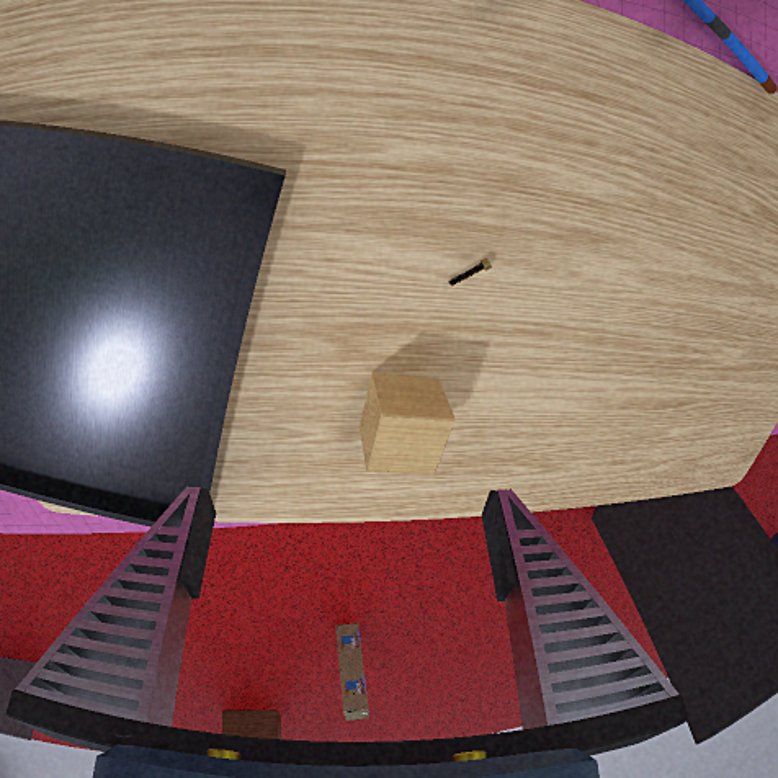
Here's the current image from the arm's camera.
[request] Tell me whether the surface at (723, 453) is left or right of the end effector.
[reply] right
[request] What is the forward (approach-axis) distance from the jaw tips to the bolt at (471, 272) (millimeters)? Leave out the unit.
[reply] 160
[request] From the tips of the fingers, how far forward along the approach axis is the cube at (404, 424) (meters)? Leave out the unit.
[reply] 0.113
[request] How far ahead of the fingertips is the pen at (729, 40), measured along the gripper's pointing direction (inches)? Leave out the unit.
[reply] 7.3
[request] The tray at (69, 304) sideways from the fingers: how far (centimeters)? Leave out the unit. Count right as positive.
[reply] -15.3
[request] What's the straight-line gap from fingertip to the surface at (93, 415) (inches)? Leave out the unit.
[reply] 9.1
